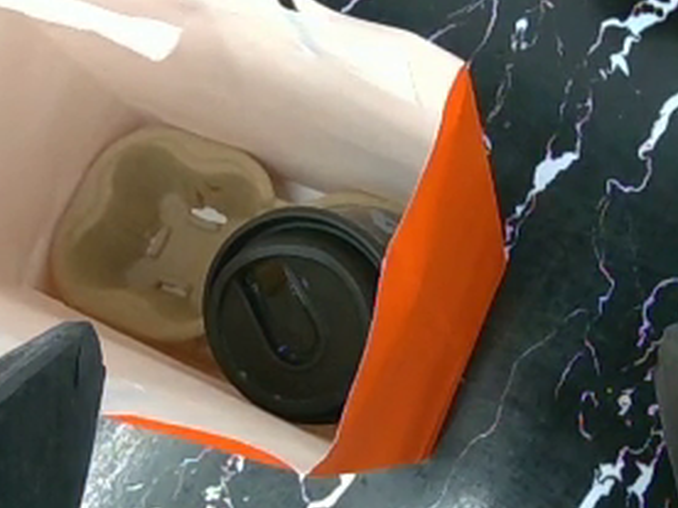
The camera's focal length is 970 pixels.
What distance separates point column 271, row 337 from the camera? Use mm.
Its depth is about 382 millimetres.

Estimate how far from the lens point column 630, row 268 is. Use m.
The camera is 0.484 metres from point column 630, row 268.

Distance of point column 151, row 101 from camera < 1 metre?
Yep

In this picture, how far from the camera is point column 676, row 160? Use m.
Close to 0.491 metres.

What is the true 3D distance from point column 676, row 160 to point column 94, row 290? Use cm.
About 30.6 centimetres apart.

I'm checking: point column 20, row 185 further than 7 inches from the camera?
Yep

